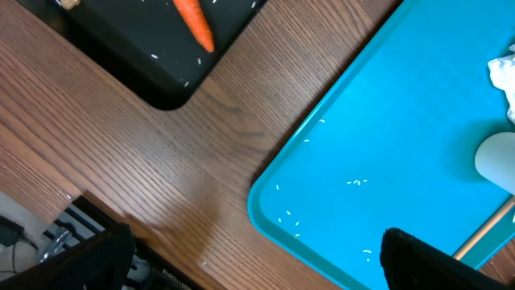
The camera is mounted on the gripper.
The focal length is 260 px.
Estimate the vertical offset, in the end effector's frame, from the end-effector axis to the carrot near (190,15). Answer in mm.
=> Move the gripper 74 mm up.
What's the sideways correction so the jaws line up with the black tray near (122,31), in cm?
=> Roughly 14 cm left.
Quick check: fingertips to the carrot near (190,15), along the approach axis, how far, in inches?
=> 8 in from the fingertips.
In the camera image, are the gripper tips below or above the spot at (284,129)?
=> In the camera image, the gripper tips are below the spot at (284,129).
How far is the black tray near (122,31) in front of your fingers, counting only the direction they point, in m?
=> 0.21 m along the approach axis.
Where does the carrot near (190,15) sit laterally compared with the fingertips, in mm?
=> My estimate is 62 mm left.
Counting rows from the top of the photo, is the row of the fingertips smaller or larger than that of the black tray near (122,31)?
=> The row number is larger for the fingertips.
